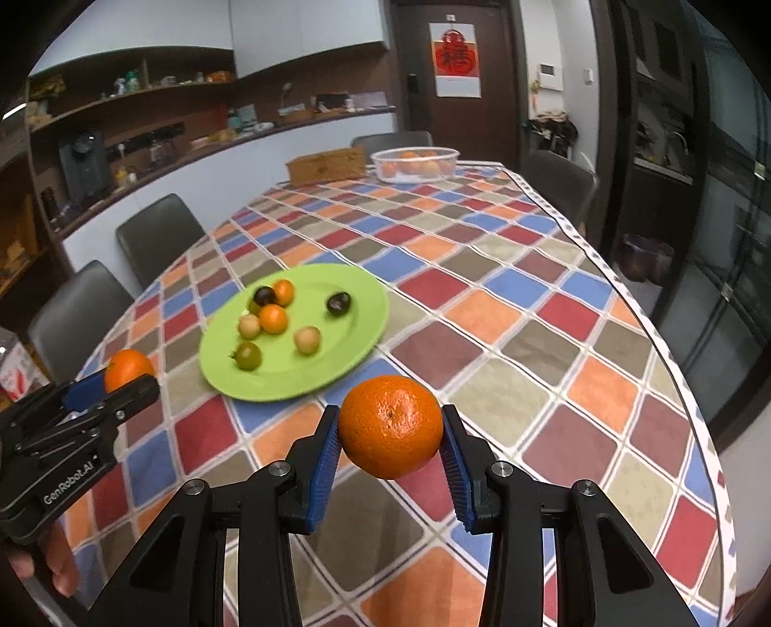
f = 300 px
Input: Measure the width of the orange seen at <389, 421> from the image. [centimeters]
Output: Around 4.0 cm, I'd say.
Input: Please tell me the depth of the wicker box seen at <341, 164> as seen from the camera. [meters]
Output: Depth: 0.843 m.
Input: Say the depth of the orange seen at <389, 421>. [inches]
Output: About 3.9 in from the camera.
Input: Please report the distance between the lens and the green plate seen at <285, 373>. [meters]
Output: The camera is 0.263 m from the green plate seen at <285, 373>.
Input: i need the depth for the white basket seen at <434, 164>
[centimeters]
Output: 71.2 cm or so.
